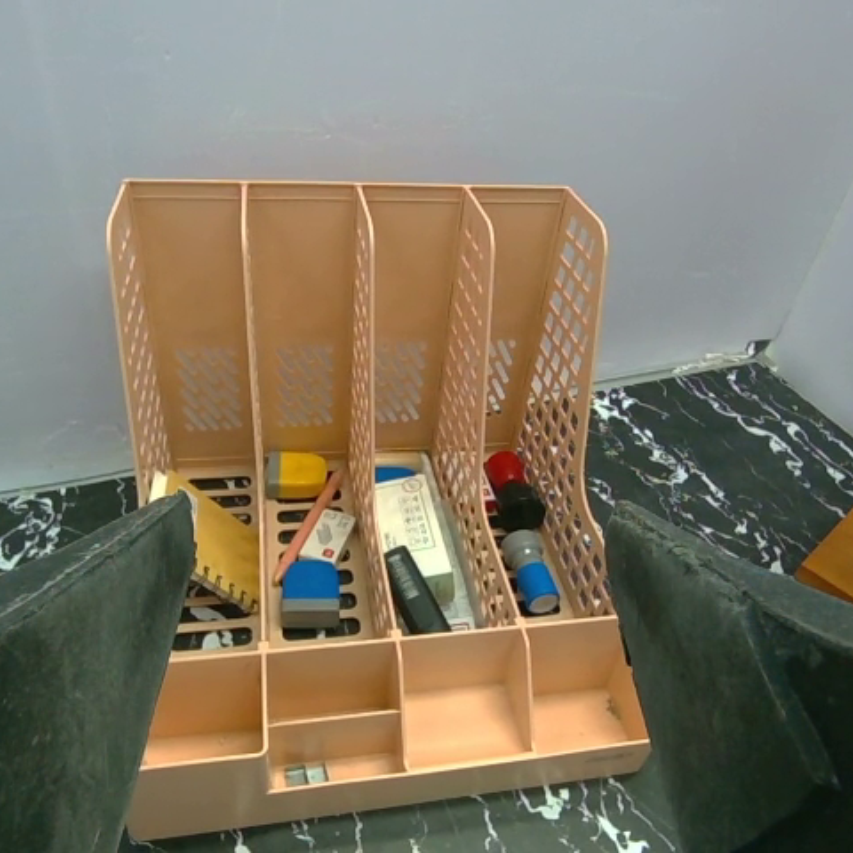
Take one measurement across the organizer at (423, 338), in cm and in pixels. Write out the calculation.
Actual span: about 41.2 cm
Opposite edges: (367, 185), (390, 805)
Apparent span = sqrt((390 - 367)^2 + (805 - 185)^2) = 620 px
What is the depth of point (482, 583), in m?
0.519
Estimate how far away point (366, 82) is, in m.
0.546
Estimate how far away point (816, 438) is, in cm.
76.1
